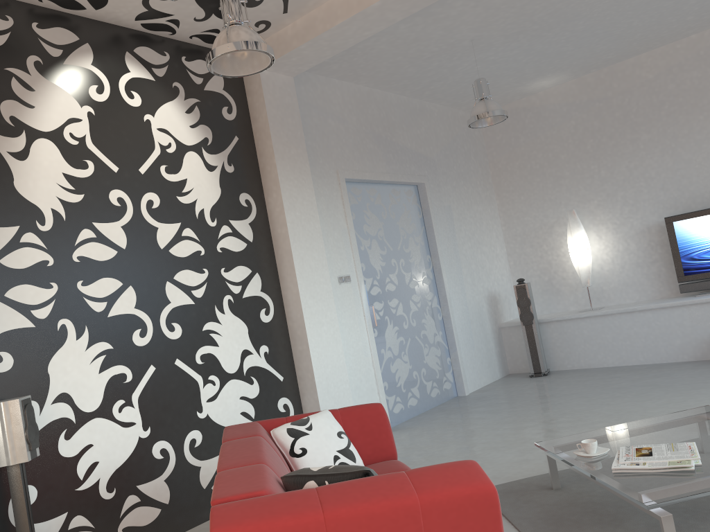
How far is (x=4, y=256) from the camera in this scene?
349 centimetres

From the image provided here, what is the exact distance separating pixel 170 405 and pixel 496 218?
18.1 ft

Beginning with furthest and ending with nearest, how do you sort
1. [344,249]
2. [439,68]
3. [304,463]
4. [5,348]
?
[439,68] > [344,249] > [5,348] > [304,463]

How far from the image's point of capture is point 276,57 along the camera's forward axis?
16.1 feet

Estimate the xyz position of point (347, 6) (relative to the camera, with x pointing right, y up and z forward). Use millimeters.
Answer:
(-52, 1872, 4433)

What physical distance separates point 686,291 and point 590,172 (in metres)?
1.82

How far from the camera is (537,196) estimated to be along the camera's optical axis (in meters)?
8.09

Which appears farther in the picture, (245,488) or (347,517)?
(245,488)

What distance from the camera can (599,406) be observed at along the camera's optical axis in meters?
5.31

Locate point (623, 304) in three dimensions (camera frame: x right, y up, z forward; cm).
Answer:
(323, -46, 739)

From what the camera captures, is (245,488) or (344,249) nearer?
(245,488)

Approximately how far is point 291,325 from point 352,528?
10.5 ft

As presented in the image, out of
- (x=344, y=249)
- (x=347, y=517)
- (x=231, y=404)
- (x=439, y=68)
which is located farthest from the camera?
(x=439, y=68)

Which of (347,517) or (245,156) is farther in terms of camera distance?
(245,156)

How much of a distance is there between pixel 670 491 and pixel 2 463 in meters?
3.15

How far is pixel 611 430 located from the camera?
352cm

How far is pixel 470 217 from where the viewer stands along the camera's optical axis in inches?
307

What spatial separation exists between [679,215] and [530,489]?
452 cm

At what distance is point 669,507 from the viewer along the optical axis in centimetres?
303

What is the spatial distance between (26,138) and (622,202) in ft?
21.0

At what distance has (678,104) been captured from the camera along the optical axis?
6971 millimetres

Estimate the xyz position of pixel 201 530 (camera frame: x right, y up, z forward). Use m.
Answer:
(-1.00, -1.73, 4.00)

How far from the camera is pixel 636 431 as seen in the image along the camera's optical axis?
3.41 metres
